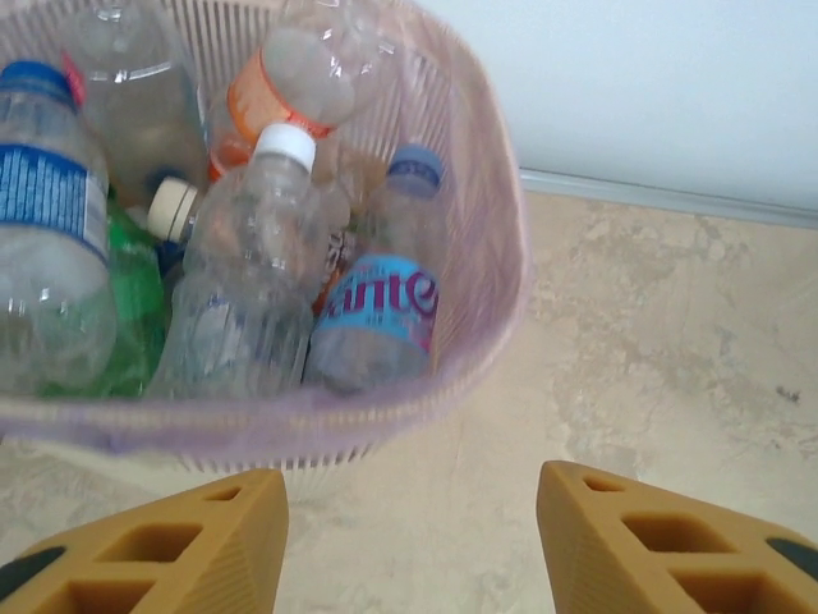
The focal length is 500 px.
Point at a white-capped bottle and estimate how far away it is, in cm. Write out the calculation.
Location: (256, 269)
Endpoints: (186, 251), (321, 288)
Apparent size = √((321 − 186)² + (288 − 251)²) = 140 px
Actual size ≈ 6.3 cm
Depth = focal length × actual size / apparent size = 500 × 6.3 / 140 = 22.5 cm
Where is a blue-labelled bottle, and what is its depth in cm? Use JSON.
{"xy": [377, 301], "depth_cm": 21.4}
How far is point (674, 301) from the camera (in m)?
0.61
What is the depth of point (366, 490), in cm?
42.8
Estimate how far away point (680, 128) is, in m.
0.69
